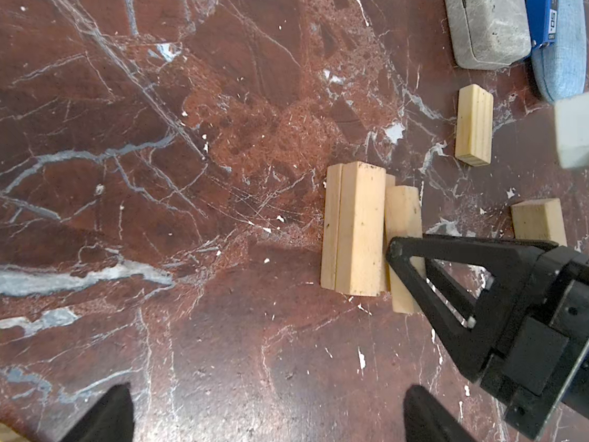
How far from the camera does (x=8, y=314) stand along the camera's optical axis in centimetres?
14.8

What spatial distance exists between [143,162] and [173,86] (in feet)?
0.14

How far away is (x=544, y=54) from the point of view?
36.3cm

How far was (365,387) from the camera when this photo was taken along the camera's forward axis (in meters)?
0.25

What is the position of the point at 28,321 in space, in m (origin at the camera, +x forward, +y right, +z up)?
(0.152, -0.119, -0.042)

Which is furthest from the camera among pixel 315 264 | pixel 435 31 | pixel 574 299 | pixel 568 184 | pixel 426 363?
pixel 568 184

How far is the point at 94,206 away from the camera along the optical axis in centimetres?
16.7

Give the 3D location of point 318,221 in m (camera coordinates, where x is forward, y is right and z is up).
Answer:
(0.236, 0.015, 0.000)

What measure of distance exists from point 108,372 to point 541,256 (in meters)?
0.21

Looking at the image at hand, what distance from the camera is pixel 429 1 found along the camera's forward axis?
308 mm

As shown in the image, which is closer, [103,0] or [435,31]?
[103,0]

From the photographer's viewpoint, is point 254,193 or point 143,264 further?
point 254,193

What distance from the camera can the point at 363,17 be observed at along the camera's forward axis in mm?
266

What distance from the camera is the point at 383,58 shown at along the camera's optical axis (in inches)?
10.84

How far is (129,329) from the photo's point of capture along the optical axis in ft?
0.57

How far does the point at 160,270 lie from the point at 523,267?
17.5 cm

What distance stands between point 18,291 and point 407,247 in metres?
0.20

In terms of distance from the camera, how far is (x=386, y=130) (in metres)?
0.27

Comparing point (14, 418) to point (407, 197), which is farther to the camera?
point (407, 197)

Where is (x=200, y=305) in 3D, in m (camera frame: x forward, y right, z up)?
(0.193, -0.052, -0.043)

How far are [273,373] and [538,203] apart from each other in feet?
0.92

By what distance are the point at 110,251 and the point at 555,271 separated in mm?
205

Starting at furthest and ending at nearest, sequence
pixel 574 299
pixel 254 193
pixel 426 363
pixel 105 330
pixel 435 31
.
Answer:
pixel 435 31, pixel 426 363, pixel 254 193, pixel 105 330, pixel 574 299
